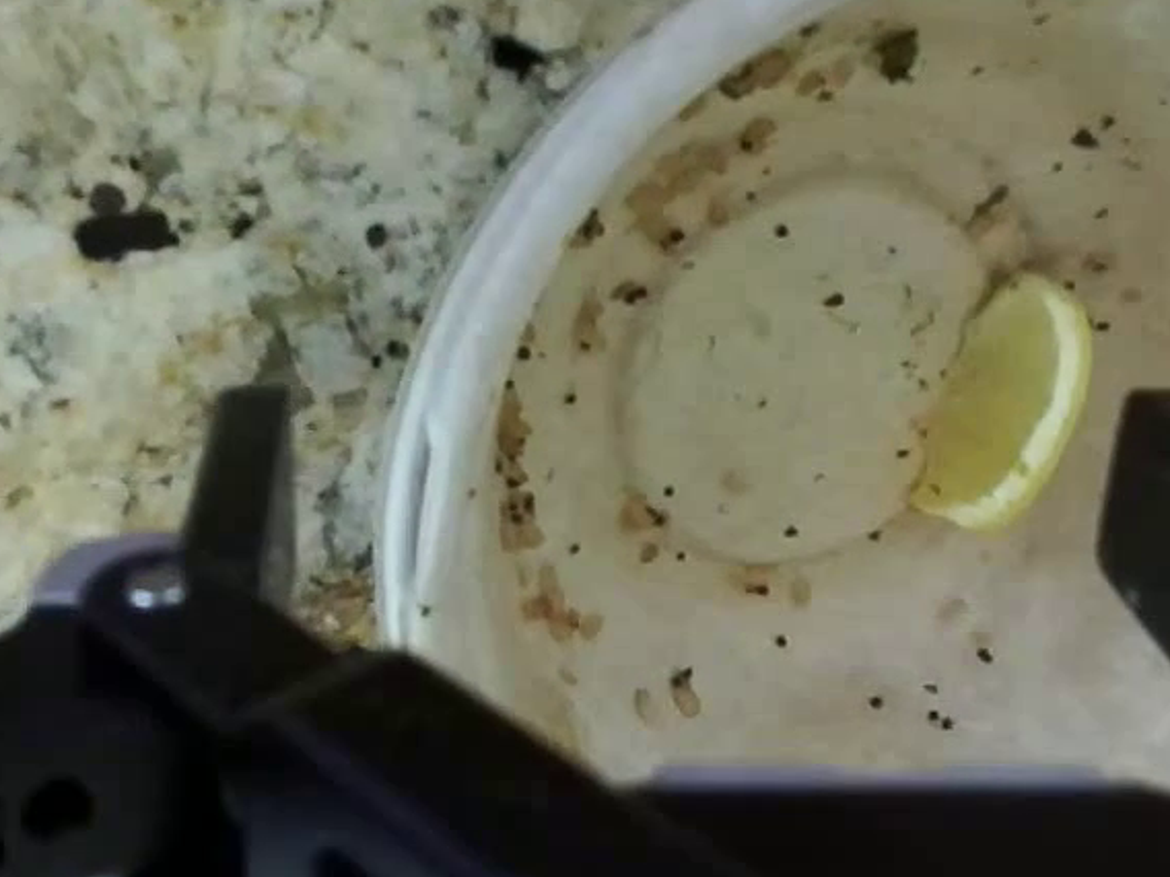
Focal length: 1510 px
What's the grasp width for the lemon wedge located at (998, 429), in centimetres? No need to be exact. 3
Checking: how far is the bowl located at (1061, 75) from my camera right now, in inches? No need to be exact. 11
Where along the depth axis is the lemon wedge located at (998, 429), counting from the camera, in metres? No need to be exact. 0.31
